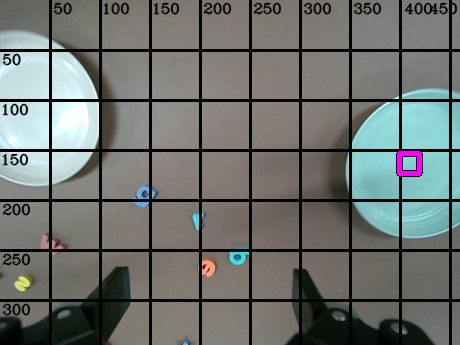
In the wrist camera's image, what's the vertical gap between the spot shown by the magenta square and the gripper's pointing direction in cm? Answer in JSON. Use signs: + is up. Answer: {"up_cm": 4.8}
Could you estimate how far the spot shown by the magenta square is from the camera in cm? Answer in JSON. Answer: {"result_cm": 38.1}
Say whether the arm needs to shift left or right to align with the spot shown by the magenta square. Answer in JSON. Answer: {"result": "right"}
